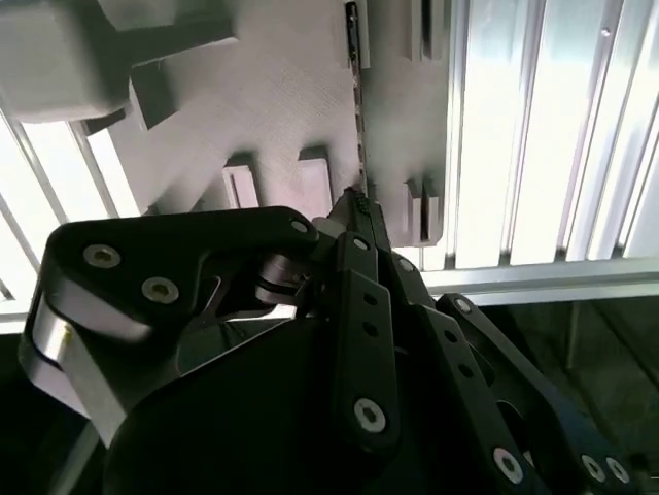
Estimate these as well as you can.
depth to the surface at (540, 60):
22.7 centimeters
camera range to the surface at (484, 408):
7.7 centimeters
true distance the surface at (436, 48) to the surface at (273, 254):
15.1 centimeters
direct distance the surface at (429, 180)–the surface at (193, 60):
15.8 centimeters
the surface at (436, 48) depth from viewpoint:
19.9 centimeters
